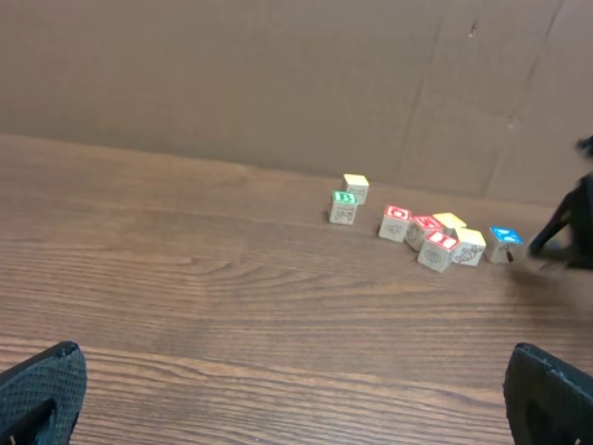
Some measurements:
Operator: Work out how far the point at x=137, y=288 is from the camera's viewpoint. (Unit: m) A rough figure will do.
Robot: Approximately 0.35 m
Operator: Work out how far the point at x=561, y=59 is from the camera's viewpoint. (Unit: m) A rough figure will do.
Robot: Approximately 0.54 m
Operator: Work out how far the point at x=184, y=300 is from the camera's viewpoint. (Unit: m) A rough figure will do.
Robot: Approximately 0.34 m
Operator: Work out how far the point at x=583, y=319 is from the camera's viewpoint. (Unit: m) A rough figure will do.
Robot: Approximately 0.40 m
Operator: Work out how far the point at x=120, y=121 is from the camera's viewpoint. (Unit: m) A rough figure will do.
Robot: Approximately 0.60 m
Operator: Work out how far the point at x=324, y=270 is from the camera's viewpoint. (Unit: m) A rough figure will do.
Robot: Approximately 0.41 m
